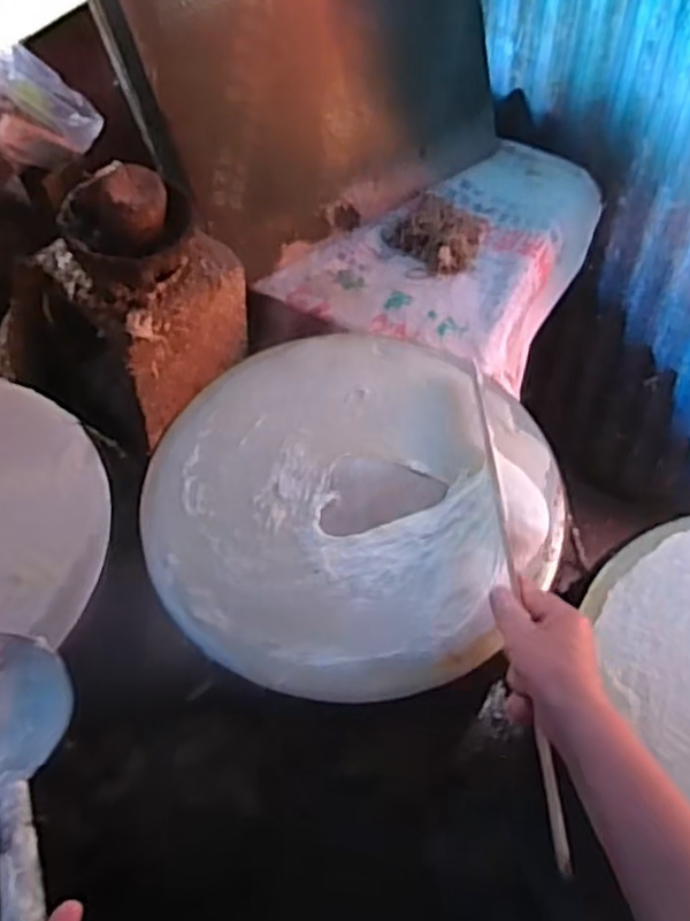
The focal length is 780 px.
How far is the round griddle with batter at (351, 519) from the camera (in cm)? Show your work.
Endpoints: (138, 516), (567, 516)
True size ~ 39.0 cm
Size in the image = 567 - 138 = 429 px
Distance from the camera = focal length * true size / size in the image = 780 * 39.0 / 429 = 70.9 cm
